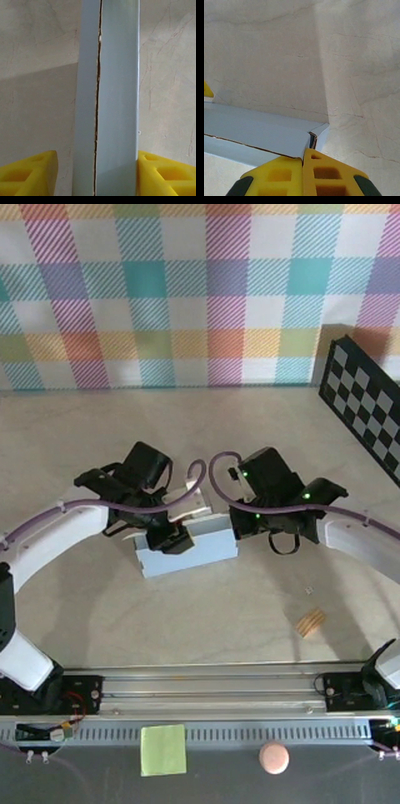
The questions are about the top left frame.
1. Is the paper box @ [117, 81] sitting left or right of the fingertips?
right
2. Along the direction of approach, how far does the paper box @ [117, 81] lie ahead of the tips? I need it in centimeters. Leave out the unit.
0.7
